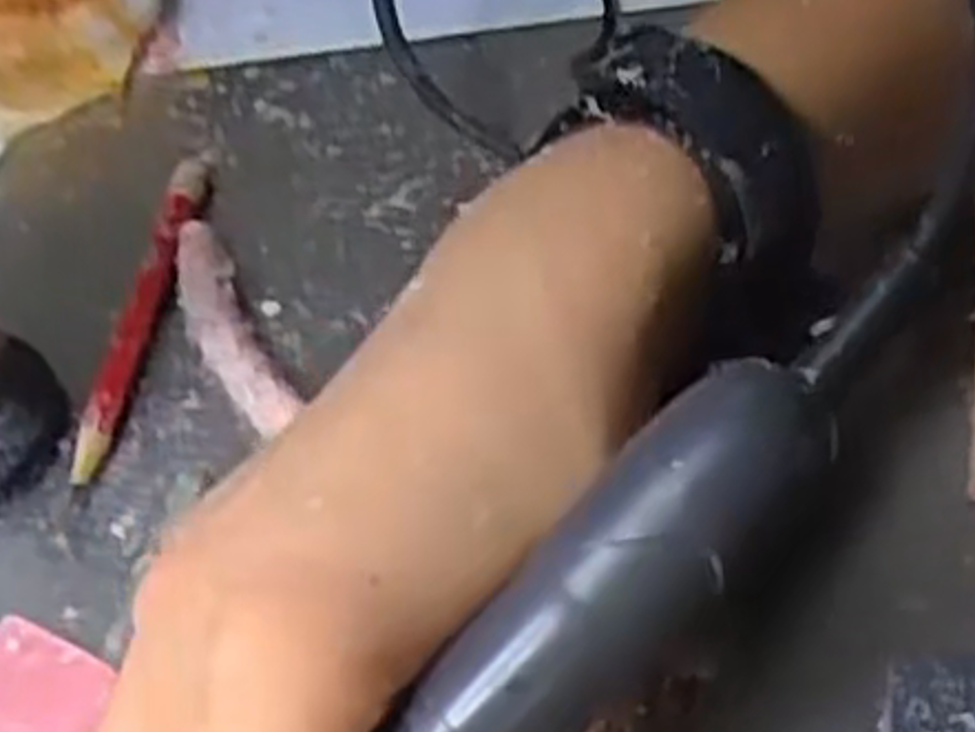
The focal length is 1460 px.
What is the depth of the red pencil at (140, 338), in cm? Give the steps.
Edge pixels: (200, 158), (73, 489)
Physical size across the view ≈ 9.0 cm
Size in the image = √((200 − 73)² + (489 − 158)²) = 355 px
Depth = focal length × physical size / size in the image = 1460 × 9.0 / 355 = 37.0 cm
